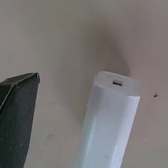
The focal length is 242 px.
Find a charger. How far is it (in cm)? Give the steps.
Position in the image: (108, 134)
Opposite edges: (83, 122), (129, 134)
Apparent size = sqrt((129 - 83)^2 + (134 - 122)^2) = 48 px
True size ≈ 2.6 cm
Distance = focal length * true size / apparent size = 242 * 2.6 / 48 = 13.1 cm
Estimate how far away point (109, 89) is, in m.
0.127
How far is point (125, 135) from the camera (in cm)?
13.0
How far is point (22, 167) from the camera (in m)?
0.082
